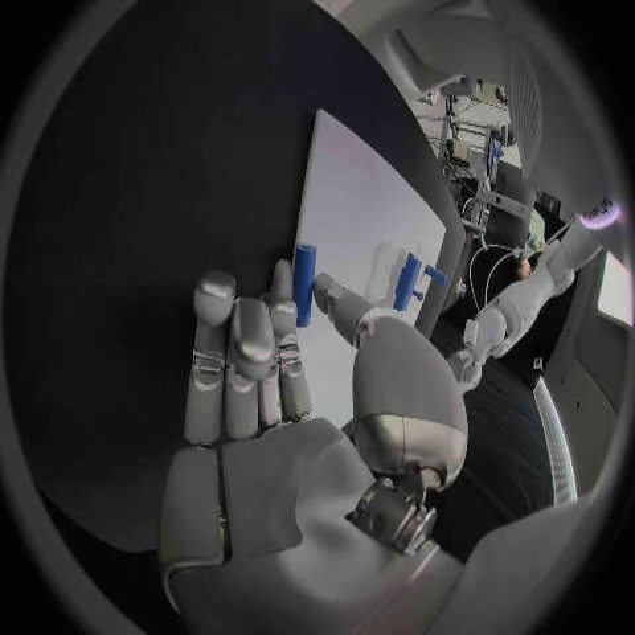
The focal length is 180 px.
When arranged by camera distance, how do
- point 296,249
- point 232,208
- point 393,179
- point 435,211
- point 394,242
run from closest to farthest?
1. point 232,208
2. point 296,249
3. point 393,179
4. point 394,242
5. point 435,211

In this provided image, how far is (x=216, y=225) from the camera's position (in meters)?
0.09

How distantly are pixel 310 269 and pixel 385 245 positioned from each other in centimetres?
11.7

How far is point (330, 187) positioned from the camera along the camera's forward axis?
12.1 cm

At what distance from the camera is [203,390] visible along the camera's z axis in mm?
72

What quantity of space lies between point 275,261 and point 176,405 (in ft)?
0.41

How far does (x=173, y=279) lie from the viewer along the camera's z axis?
8.5cm

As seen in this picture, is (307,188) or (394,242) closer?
(307,188)

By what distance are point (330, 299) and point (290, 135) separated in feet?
0.30

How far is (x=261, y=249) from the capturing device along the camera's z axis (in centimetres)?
11.4

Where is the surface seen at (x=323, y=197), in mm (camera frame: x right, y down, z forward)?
(7, -71, 121)

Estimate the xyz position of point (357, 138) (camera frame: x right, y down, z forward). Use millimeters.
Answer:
(37, -117, 116)

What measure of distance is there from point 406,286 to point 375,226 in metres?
0.08

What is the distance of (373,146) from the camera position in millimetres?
129

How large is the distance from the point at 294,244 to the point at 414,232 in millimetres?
199

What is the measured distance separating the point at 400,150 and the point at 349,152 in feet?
0.28

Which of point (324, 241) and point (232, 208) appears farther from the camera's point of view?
point (324, 241)

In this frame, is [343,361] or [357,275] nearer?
[357,275]

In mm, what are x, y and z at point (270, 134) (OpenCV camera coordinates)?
(-26, -88, 84)

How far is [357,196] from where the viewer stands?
0.14m

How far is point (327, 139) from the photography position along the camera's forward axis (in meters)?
0.10

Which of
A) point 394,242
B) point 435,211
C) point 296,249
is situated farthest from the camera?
point 435,211

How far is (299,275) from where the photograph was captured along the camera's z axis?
12.6cm
